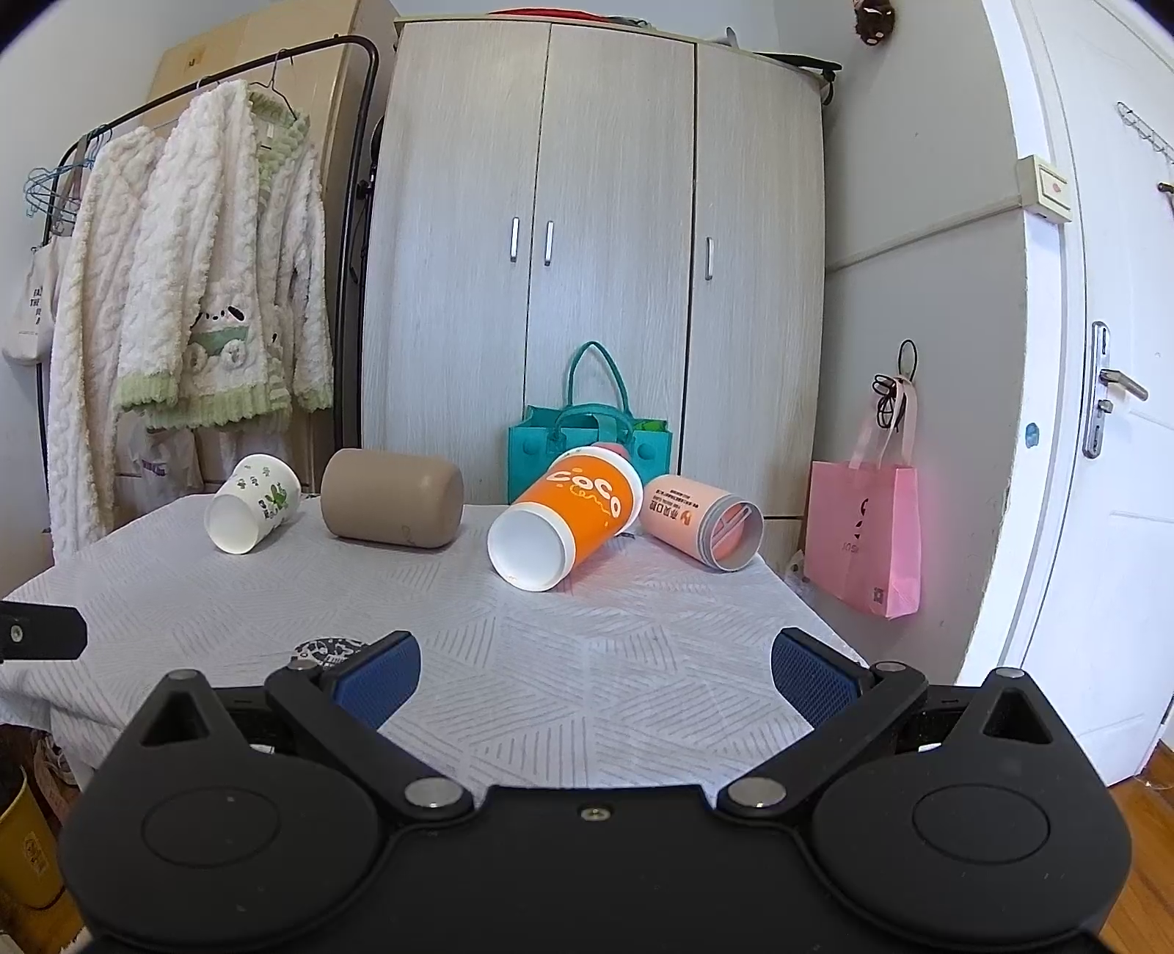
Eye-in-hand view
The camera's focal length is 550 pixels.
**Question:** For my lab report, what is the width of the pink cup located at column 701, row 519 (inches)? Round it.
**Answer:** 2

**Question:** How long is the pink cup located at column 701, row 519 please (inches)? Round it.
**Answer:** 4

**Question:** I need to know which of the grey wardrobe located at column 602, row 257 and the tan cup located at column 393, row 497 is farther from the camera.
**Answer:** grey wardrobe

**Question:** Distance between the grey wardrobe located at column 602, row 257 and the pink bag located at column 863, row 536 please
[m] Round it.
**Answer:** 0.76

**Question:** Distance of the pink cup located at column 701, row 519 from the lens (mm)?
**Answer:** 410

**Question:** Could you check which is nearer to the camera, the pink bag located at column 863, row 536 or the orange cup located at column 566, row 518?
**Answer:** orange cup

